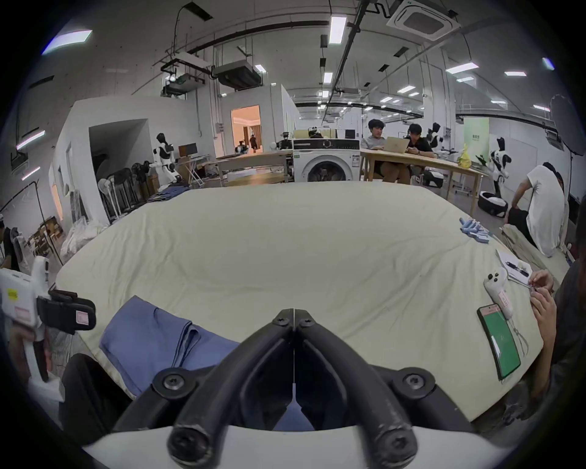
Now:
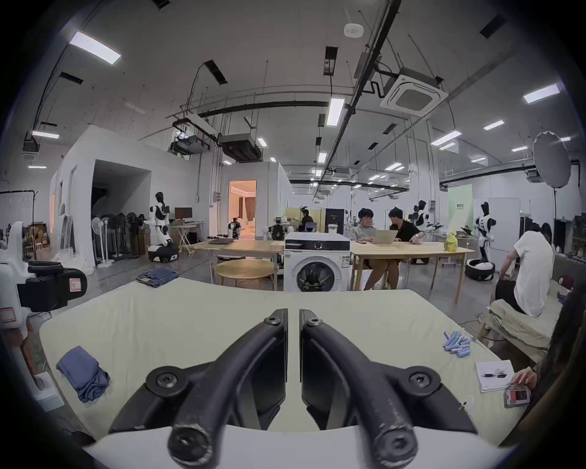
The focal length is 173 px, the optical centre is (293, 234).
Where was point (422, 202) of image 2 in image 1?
[436, 125]
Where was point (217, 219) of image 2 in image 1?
[223, 148]
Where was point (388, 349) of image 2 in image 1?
[403, 218]
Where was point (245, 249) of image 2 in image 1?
[253, 156]
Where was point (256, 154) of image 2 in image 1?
[255, 79]
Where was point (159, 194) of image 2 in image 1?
[160, 135]
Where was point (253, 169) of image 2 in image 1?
[254, 95]
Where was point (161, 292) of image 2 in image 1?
[173, 204]
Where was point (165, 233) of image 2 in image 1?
[172, 170]
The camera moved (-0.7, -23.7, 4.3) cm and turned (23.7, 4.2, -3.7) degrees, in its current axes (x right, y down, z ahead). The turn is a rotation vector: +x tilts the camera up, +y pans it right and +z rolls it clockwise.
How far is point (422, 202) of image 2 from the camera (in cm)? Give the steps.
Same point in image 1: (436, 125)
Lens distortion: too large to triangulate
Depth ~ 339.6 cm
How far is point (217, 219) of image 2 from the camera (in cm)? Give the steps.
Same point in image 1: (223, 148)
Lens distortion: too large to triangulate
Depth ~ 624.9 cm
